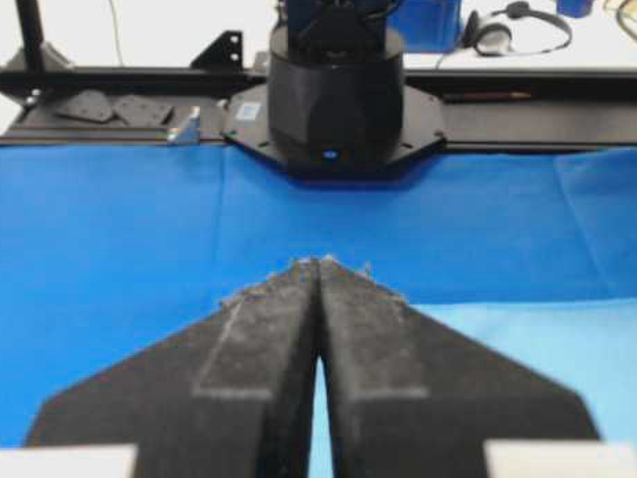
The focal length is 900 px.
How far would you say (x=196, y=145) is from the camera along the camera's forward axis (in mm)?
819

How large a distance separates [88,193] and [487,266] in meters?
0.334

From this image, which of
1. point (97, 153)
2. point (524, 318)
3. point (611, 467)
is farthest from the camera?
point (97, 153)

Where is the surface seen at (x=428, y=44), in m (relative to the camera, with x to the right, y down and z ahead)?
(0.139, -0.246, 1.137)

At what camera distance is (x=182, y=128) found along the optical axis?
2.649ft

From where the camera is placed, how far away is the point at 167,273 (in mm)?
644

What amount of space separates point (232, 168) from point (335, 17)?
0.173m

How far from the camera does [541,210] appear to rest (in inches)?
27.93

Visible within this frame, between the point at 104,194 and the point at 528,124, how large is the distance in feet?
1.295

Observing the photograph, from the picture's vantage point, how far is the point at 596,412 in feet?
0.280

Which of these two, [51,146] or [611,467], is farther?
[51,146]

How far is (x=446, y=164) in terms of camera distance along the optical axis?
778 millimetres

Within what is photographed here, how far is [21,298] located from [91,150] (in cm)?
22.7

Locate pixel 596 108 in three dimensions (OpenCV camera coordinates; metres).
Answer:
(0.270, -0.128, 0.872)

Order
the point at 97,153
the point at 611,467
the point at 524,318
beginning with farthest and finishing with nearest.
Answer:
the point at 97,153, the point at 524,318, the point at 611,467

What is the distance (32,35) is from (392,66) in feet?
1.219

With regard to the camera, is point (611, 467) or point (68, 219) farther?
point (68, 219)

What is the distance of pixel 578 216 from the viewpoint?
2.314ft

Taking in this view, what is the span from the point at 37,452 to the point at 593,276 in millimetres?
597

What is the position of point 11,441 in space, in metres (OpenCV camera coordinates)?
(-0.027, 0.018, 0.079)

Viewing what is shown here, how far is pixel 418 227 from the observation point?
689mm

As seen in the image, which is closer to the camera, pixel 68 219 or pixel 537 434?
pixel 537 434

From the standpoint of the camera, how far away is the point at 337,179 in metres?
0.750
